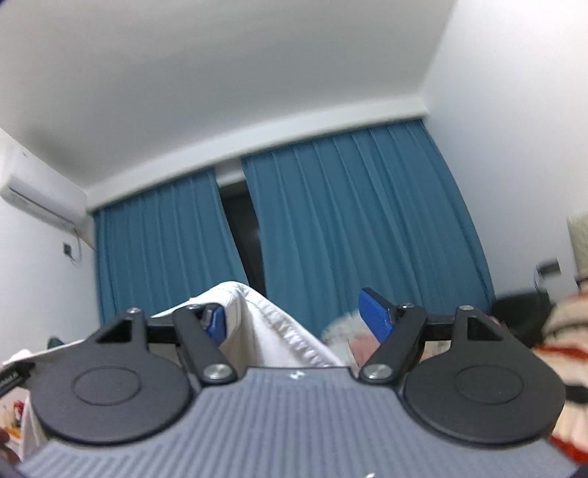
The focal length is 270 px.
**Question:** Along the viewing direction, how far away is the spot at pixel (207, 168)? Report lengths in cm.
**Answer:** 213.0 cm

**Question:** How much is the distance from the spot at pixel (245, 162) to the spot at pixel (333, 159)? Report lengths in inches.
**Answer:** 27.5 in

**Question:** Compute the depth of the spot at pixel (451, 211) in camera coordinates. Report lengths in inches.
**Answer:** 75.5 in

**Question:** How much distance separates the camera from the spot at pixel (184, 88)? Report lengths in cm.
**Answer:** 147.4 cm

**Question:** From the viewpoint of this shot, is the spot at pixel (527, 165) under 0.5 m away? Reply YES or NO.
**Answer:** NO

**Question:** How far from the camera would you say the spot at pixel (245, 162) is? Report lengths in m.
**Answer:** 2.123 m

